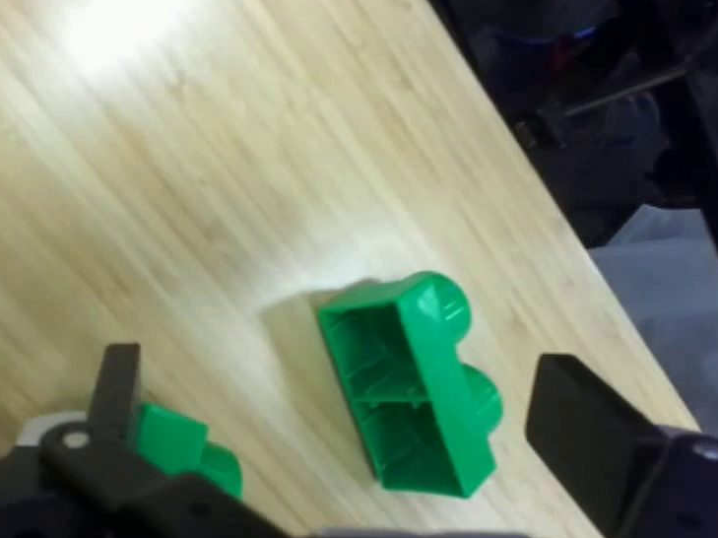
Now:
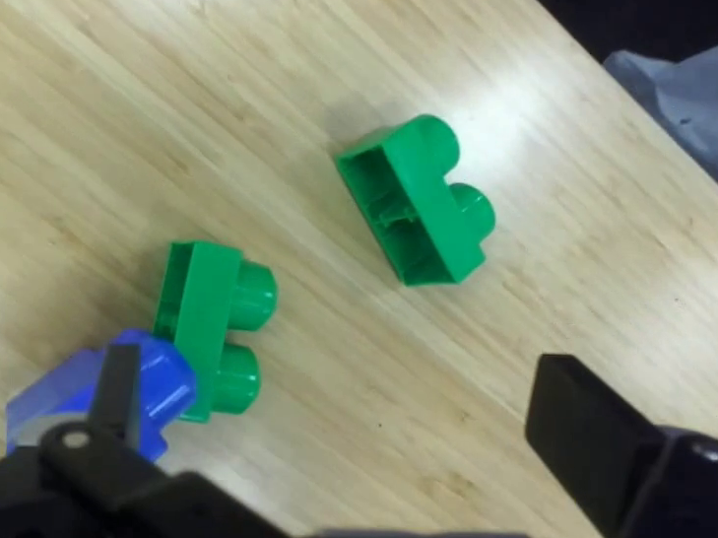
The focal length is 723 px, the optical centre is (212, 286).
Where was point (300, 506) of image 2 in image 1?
out of view
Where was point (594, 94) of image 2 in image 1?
[579, 280]
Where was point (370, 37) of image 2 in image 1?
[369, 169]
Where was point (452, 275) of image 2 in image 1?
[460, 481]
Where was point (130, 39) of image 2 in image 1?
[80, 104]
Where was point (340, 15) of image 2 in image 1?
[339, 135]
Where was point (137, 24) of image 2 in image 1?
[93, 86]
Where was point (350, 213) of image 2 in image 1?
[325, 382]
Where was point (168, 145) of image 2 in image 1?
[110, 255]
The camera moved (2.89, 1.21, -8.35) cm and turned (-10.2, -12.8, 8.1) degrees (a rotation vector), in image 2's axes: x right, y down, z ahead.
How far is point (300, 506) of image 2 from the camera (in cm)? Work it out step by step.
Match in image 1: out of view, so can't triangulate
Depth ≈ 29.5 cm
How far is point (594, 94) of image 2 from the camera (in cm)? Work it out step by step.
Match in image 1: (579, 280)
Lens distortion: small
Corrected for the turn = (579, 280) rotated by (10.2, 12.8, -8.1) degrees = (811, 63)
Parallax in x = 811 − 594 = 217 px
Pixels from centre = 811 − 212 = 599 px
Depth = (focal length × move right − pixels from centre × move ahead) ÷ parallax = (723 × 2.89 − 599 × (-8.35)) ÷ 217 = (2089.47 − (-5001.65)) ÷ 217 = 7091.12 ÷ 217 = 32.7 cm
